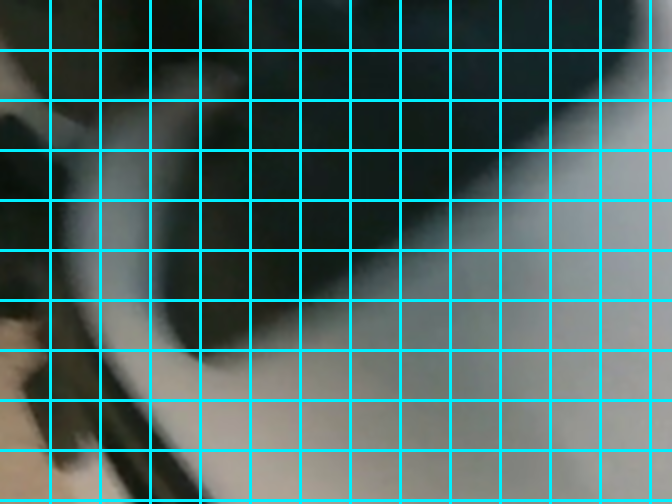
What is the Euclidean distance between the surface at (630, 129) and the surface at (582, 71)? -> 0.5 in.
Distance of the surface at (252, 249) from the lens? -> 5.6 in.
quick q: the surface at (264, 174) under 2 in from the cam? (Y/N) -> N.
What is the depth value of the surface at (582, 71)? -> 5.8 in.
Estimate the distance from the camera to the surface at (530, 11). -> 5.8 in.
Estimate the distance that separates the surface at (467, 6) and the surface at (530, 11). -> 0.4 in.
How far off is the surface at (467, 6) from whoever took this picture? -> 5.8 in.
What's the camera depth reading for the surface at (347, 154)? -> 5.3 in.
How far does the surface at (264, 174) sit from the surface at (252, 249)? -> 0.5 in.
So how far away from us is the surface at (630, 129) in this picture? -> 6.0 in.
